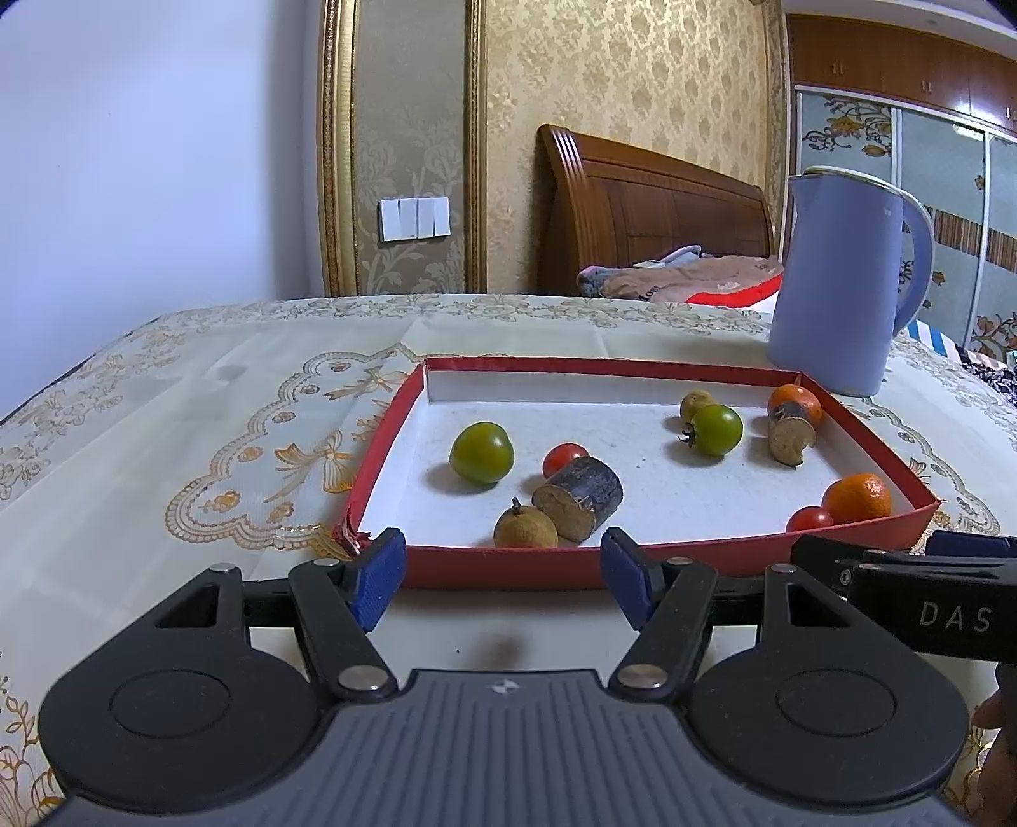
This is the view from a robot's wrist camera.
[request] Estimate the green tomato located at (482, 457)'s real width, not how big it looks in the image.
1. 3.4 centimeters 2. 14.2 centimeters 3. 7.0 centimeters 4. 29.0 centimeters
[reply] 1. 3.4 centimeters
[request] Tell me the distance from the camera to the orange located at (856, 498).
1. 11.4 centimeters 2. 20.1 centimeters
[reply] 2. 20.1 centimeters
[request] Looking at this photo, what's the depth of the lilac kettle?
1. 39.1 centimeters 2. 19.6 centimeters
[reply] 1. 39.1 centimeters
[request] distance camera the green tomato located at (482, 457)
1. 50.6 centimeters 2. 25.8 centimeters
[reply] 2. 25.8 centimeters
